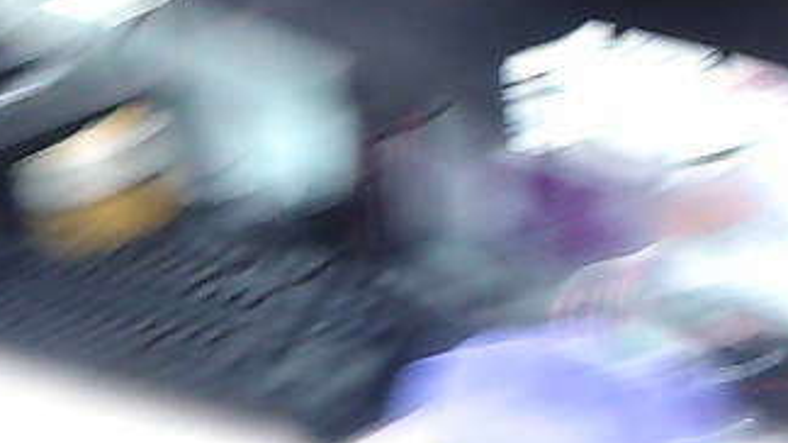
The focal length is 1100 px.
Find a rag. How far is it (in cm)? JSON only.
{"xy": [563, 405], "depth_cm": 71.0}
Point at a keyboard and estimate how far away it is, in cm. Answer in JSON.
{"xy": [195, 320], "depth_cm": 79.3}
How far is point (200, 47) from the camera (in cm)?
103.2
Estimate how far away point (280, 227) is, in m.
0.94
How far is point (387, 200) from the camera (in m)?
0.81
